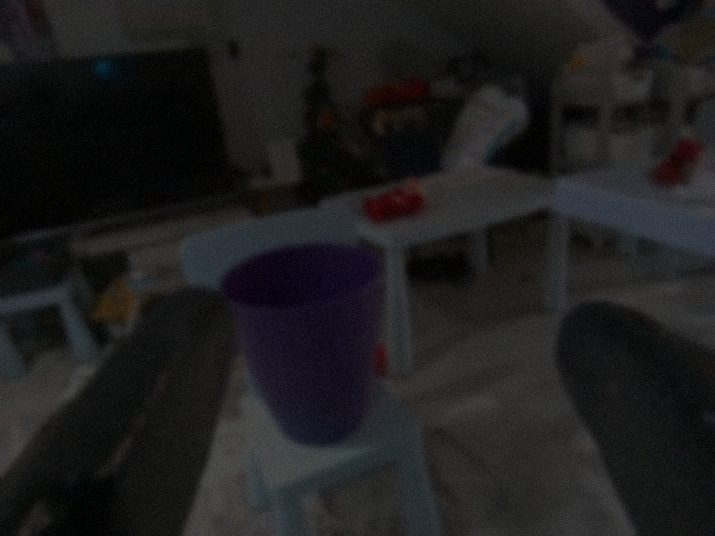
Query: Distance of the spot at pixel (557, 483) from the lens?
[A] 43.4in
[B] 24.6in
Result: A
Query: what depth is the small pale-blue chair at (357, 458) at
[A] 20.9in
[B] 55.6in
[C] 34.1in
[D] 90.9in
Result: C
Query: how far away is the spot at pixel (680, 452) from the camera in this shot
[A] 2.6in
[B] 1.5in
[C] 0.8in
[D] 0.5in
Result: A
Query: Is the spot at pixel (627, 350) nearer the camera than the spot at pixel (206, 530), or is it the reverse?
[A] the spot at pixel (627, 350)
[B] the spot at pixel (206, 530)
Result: A
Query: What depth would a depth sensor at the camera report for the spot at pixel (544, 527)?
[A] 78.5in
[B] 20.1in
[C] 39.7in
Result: C
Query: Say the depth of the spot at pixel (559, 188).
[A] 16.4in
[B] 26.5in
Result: B
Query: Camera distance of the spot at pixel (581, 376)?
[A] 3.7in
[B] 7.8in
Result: A
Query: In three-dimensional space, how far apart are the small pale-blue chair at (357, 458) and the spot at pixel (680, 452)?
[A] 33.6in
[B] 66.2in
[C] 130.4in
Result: A
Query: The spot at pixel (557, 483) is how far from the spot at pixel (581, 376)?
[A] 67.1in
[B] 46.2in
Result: B
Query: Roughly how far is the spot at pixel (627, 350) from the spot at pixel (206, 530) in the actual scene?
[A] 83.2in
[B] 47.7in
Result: B
